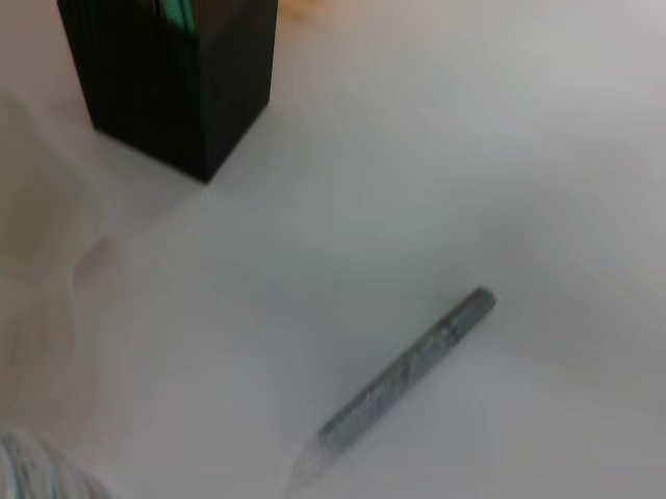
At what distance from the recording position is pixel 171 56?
0.854 feet

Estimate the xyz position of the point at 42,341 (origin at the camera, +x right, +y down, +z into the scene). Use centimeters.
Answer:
(-12.5, 3.9, 28.1)

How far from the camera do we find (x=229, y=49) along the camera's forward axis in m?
0.273

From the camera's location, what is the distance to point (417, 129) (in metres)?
0.376

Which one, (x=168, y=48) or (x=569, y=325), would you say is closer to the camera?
(x=168, y=48)

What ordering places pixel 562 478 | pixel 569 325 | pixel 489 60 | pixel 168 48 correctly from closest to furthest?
pixel 168 48
pixel 562 478
pixel 569 325
pixel 489 60

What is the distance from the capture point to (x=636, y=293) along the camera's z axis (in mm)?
343

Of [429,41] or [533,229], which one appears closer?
[533,229]

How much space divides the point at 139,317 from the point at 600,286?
23.8 cm

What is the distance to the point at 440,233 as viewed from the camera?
1.124ft

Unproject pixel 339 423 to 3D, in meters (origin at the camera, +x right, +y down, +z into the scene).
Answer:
(0.006, 0.074, 0.272)

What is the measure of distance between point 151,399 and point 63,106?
0.172 m

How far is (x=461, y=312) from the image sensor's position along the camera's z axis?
30.7 cm

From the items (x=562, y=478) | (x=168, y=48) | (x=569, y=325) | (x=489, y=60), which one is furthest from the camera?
(x=489, y=60)

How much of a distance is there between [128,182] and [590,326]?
250 millimetres

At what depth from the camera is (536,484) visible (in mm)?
286

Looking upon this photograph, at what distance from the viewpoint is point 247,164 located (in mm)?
346

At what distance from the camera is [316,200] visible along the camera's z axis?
1.119ft

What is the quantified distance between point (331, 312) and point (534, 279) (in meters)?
0.112

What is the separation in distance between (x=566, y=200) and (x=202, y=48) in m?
0.226

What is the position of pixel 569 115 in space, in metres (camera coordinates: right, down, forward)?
(0.152, -0.085, 0.398)

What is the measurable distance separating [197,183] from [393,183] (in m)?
0.108

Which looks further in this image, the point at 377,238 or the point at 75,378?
the point at 377,238
